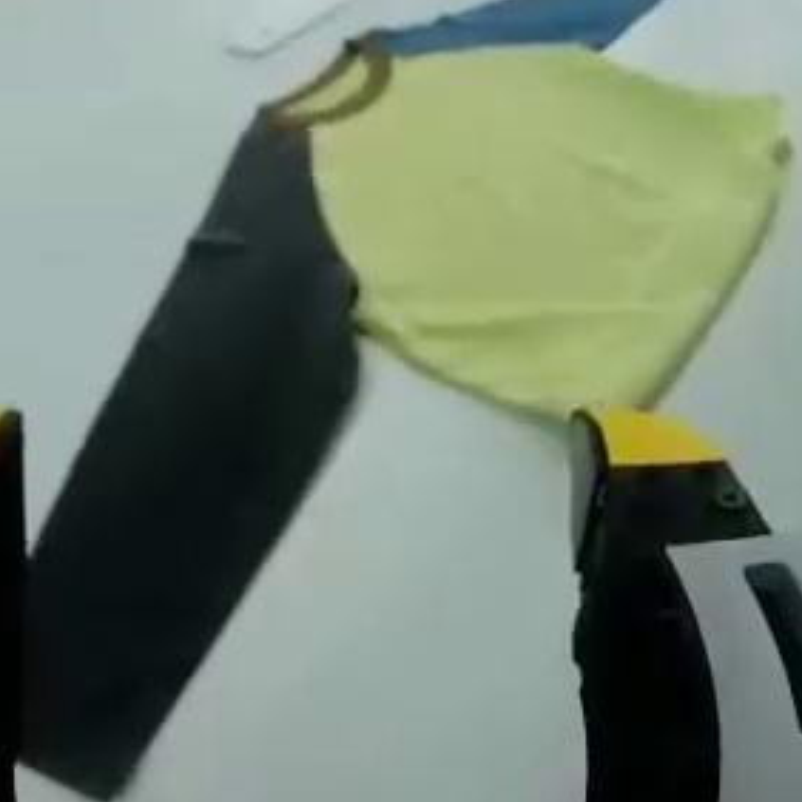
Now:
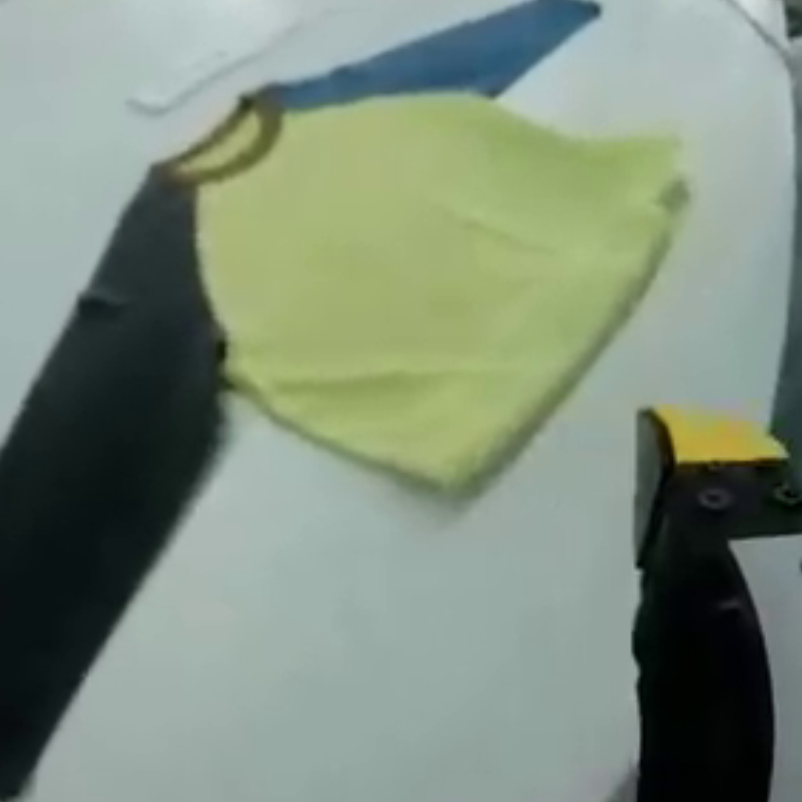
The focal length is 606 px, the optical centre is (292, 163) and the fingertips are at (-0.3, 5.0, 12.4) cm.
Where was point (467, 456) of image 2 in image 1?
[617, 399]
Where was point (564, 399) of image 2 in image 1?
[699, 344]
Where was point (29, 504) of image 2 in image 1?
[139, 462]
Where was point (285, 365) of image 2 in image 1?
[424, 308]
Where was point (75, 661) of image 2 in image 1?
[198, 631]
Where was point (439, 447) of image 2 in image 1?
[587, 391]
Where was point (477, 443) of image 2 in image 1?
[627, 386]
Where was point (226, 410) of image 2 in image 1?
[361, 356]
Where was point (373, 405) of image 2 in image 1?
[518, 348]
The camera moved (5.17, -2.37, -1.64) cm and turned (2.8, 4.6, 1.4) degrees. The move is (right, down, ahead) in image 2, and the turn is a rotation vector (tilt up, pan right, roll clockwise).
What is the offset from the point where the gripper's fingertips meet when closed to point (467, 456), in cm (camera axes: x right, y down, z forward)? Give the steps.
In image 1: (617, 399)
Lens distortion: too large to triangulate
Depth by eye: about 26.6 cm
Right of the camera: about 8.7 cm
Down from the camera: about 14.5 cm
Offset = (right, down, depth) - fingertips = (8.7, 14.5, 26.6) - (-0.3, 5.0, 12.4) = (9.0, 9.5, 14.2) cm
Between the fingers? no
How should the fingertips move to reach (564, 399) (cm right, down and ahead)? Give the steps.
In image 1: (699, 344)
Lens distortion: too large to triangulate
Depth by eye: about 29.6 cm
Right of the camera: about 15.2 cm
Down from the camera: about 13.2 cm
Offset = (right, down, depth) - fingertips = (15.2, 13.2, 29.6) - (-0.3, 5.0, 12.4) = (15.5, 8.2, 17.2) cm
Between the fingers? no
